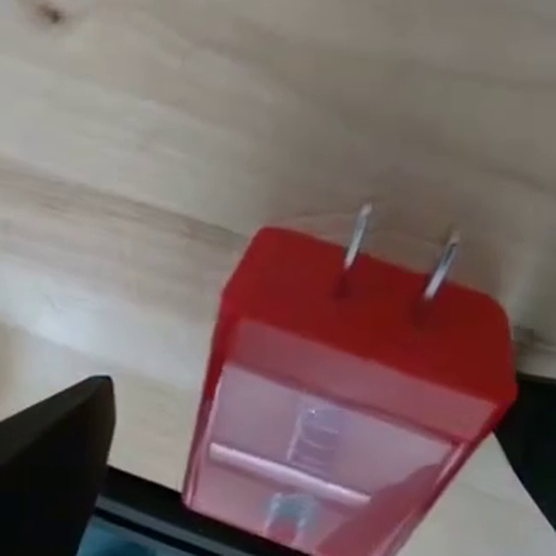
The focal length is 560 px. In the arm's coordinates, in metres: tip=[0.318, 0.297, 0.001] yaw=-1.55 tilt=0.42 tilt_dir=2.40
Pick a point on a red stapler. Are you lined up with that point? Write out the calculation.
Red stapler: at (348, 402)
Going straight down, the gripper lands at: (312, 400)
Error right in the picture ≈ 0.008 m
Error up in the picture ≈ 0.018 m
Picture right, in the arm's axes = (cos(yaw), sin(yaw)) = (cos(-1.55), sin(-1.55)) = (0.021, -1.000)
Picture up, in the arm's axes = (-sin(yaw), cos(yaw)) = (1.000, 0.021)
Move = error right × picture right + error up × picture up = 0.008 × (0.021, -1.000) + 0.018 × (1.000, 0.021) = (0.018, -0.008) m
Goal = tip + move = (0.318, 0.297) + (0.018, -0.008) = (0.336, 0.289) m
Distance to move = √(0.018² + (-0.008)²) = 0.01970 m
Lined up (within 0.02 m)? 0.01970 < 0.02, so yes
